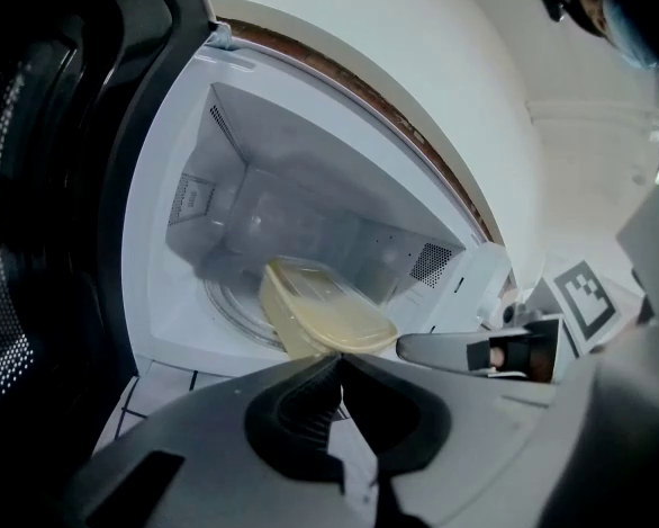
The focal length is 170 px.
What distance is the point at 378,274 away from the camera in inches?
12.02

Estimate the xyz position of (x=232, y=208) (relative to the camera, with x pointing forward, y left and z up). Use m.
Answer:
(0.301, 0.190, 0.109)

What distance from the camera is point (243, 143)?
0.163 m

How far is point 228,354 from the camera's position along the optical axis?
4.74 inches

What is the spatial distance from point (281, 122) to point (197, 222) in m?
0.205

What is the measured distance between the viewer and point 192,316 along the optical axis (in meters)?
0.132

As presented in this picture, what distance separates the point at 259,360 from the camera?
132 mm

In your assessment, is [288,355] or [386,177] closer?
[386,177]

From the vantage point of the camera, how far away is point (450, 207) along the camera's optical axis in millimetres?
143

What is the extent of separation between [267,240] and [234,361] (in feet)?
0.901

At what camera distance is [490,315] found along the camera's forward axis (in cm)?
18.3

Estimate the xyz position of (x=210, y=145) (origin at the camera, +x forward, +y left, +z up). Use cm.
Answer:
(11.7, 10.6, 10.5)

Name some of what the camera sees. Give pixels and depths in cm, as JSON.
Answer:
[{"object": "open microwave", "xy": [288, 185], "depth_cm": 33.1}]

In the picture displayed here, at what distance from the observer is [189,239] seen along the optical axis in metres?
0.189

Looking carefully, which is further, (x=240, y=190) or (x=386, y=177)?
(x=240, y=190)

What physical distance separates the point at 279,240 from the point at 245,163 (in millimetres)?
168

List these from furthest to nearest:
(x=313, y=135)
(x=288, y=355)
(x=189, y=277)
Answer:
(x=189, y=277)
(x=288, y=355)
(x=313, y=135)

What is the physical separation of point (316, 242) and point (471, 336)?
1.128ft
